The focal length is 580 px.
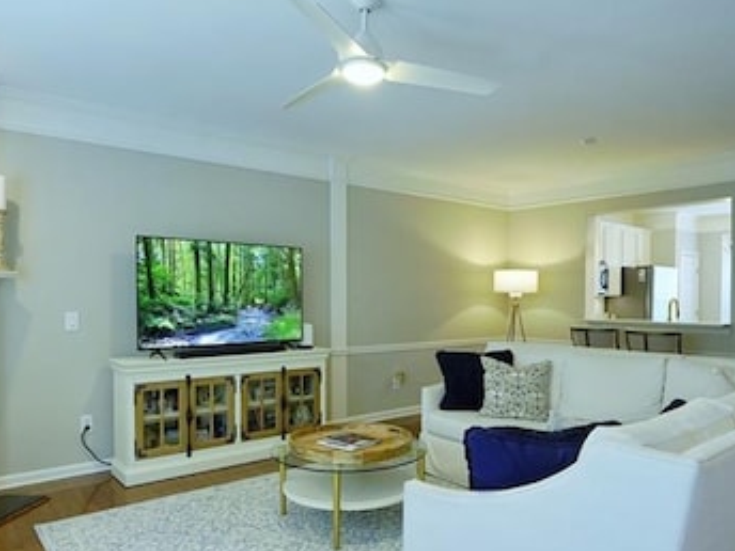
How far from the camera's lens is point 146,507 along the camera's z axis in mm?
3463

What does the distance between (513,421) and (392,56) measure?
2.41 m

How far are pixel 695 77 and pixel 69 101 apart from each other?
13.0 feet

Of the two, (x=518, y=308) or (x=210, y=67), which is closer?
(x=210, y=67)

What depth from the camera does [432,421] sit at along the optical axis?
3.94 metres

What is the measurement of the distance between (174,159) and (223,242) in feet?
2.39

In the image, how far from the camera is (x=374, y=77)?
102 inches

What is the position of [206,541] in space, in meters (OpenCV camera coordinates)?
(-0.83, 1.37, 2.97)

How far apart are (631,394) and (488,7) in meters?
2.48

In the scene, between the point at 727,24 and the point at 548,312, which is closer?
the point at 727,24

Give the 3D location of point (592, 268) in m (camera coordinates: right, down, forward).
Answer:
(2.45, -0.07, 6.27)

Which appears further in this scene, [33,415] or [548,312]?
[548,312]

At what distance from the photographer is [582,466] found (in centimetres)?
142

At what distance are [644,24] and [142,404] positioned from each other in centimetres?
371

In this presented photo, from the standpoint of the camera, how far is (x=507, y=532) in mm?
1623

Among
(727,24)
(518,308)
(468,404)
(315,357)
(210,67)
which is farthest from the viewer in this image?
(518,308)

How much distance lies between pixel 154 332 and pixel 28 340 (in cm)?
78

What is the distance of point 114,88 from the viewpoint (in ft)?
12.4

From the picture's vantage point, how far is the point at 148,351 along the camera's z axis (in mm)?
4234

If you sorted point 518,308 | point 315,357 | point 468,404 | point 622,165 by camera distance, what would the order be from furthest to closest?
point 518,308
point 622,165
point 315,357
point 468,404

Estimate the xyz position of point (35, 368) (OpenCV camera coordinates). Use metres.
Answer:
(-2.22, 0.63, 3.95)

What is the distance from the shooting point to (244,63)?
334cm

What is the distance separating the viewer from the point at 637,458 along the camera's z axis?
1.30 metres
